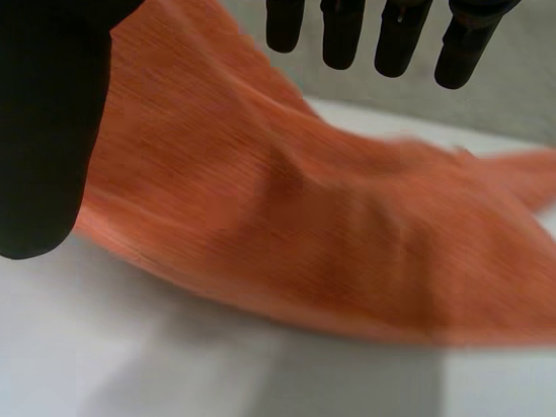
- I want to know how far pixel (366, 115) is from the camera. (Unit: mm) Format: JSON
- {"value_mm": 614}
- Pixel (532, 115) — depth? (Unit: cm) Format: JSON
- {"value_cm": 56.9}
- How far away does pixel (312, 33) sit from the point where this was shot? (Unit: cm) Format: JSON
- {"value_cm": 63.8}
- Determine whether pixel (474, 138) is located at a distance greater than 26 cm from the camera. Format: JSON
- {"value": true}
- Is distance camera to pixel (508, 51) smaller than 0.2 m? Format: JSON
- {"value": false}
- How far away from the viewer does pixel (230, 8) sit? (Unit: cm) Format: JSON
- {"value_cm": 67.2}
